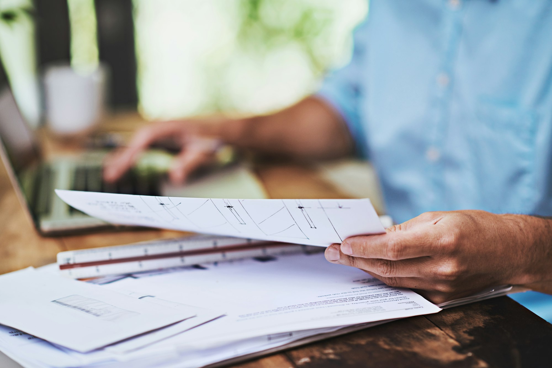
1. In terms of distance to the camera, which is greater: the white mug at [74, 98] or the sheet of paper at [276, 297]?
The white mug.
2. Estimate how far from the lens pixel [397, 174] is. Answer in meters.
0.827 meters.
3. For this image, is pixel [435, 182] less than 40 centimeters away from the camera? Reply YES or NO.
NO.
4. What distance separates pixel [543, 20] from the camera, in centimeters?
63.6 centimeters.
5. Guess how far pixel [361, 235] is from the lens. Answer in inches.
16.0 inches.
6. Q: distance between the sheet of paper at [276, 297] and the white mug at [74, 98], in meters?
0.642 meters.
